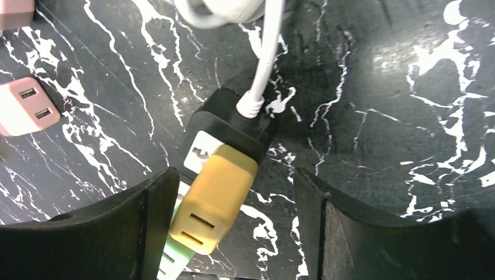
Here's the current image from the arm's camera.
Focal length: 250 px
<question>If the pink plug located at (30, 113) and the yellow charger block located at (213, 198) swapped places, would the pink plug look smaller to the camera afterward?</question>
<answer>no</answer>
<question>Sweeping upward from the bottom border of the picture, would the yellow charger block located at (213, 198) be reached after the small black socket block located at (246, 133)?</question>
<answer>no</answer>
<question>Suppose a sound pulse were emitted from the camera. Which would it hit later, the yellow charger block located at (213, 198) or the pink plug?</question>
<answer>the pink plug</answer>
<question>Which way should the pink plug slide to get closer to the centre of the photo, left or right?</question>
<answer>right</answer>
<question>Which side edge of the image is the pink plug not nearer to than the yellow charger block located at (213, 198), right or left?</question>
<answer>right</answer>
